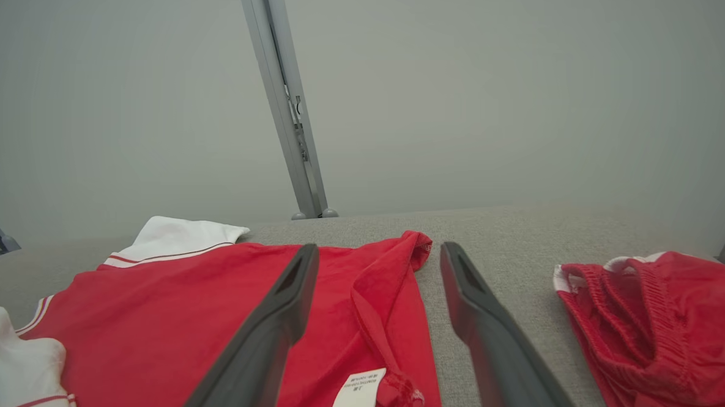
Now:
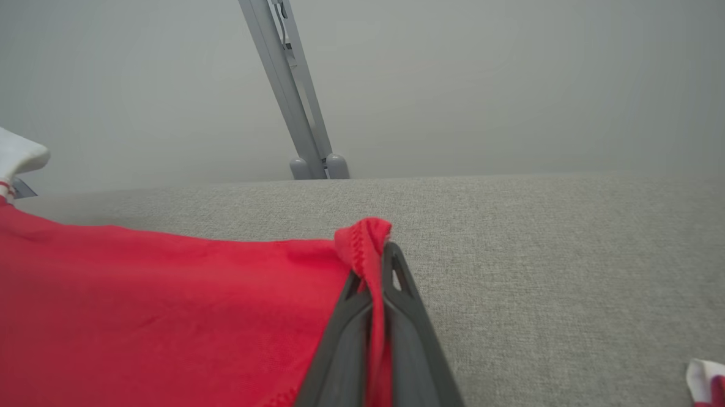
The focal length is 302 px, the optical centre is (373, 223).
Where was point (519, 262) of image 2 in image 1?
[471, 240]
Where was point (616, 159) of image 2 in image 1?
[528, 203]
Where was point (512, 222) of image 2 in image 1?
[465, 224]
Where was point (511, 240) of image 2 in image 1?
[466, 231]
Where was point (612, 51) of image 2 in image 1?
[514, 133]
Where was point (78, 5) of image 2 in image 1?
[111, 83]
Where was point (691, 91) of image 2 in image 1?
[566, 157]
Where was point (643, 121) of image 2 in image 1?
[541, 176]
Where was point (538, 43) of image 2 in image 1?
[467, 128]
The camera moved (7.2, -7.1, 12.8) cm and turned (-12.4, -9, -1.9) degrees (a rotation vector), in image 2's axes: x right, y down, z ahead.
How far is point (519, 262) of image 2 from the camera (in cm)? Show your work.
Match in image 1: (471, 240)
Lens distortion: small
With the camera's turn undone = (471, 240) rotated by (12.4, 9, 1.9) degrees = (529, 177)
Shift in y = 177 - 262 = -85 px
Pixels from centre = 177 - 223 = -46 px
Depth = (focal length · move down - pixels from centre · move ahead) / shift = (302 · (-7.1) - (-46) · 12.8) / (-85) = (-2144.2 - (-588.8)) / (-85) = -1555.4 / (-85) = 18.3 cm
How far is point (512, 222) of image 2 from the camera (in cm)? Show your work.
Match in image 1: (465, 224)
Lens distortion: small
With the camera's turn undone = (465, 224) rotated by (12.4, 9, 1.9) degrees = (524, 160)
Shift in y = 160 - 222 = -62 px
Pixels from centre = 160 - 223 = -63 px
Depth = (focal length · move down - pixels from centre · move ahead) / shift = (302 · (-7.1) - (-63) · 12.8) / (-62) = (-2144.2 - (-806.4)) / (-62) = -1337.8 / (-62) = 21.6 cm
